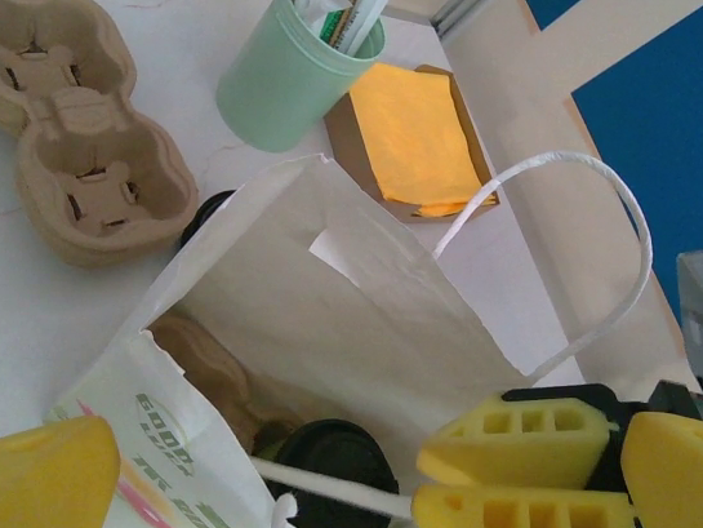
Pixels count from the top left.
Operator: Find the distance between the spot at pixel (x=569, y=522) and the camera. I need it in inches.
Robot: It's roughly 5.6 inches from the lens.
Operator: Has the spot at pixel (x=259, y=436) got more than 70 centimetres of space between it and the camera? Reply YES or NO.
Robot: NO
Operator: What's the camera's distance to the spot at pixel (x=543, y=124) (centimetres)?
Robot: 79.2 centimetres, roughly.
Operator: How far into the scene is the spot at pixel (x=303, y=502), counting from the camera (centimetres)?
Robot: The depth is 29.4 centimetres.
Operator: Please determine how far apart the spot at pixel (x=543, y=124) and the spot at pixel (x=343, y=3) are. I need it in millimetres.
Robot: roughly 512 millimetres
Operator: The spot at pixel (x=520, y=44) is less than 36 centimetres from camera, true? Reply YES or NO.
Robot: NO
